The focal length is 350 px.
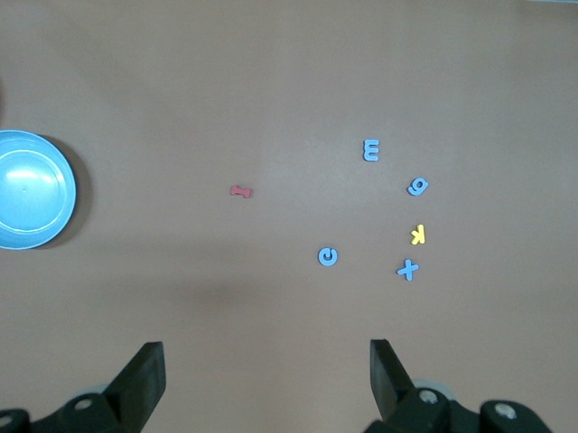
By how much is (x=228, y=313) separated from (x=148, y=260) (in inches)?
6.64

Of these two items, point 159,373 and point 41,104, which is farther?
point 41,104

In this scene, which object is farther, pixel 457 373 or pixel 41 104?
pixel 457 373

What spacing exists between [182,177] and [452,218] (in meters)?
0.480

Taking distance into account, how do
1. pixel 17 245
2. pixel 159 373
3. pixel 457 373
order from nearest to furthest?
pixel 159 373, pixel 17 245, pixel 457 373

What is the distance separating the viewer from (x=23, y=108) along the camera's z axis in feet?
1.945

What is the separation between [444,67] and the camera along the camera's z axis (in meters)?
0.601

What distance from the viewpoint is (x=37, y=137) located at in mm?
570

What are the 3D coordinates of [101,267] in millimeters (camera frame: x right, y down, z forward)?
(-334, 87, 612)

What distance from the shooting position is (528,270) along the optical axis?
625 millimetres

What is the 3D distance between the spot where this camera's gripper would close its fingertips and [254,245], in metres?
0.454

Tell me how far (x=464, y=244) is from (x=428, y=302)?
12.2 cm

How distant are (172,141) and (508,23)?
61.3 cm

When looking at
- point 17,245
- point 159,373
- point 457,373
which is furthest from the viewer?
point 457,373

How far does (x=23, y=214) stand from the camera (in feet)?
1.945

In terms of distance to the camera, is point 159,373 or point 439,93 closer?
point 159,373

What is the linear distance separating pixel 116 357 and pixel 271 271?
32.1 centimetres

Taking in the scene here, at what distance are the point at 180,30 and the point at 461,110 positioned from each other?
0.503 metres

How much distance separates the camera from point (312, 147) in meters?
0.606

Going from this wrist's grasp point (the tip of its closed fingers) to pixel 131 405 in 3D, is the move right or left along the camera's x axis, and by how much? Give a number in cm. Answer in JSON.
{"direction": "left", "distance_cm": 4.4}

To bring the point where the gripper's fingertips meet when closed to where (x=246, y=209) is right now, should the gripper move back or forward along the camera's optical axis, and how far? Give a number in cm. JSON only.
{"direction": "forward", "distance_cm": 44.6}

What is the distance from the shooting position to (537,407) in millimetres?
641

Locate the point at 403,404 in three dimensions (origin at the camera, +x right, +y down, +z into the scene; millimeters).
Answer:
(34, 56, 104)

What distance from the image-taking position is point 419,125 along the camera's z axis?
0.607m

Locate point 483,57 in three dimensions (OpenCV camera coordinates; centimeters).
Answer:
(33.4, -27.9, 60.1)

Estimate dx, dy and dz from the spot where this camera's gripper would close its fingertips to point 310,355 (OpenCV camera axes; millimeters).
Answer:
(45, 189, 464)

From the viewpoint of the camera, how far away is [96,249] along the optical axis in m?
0.610
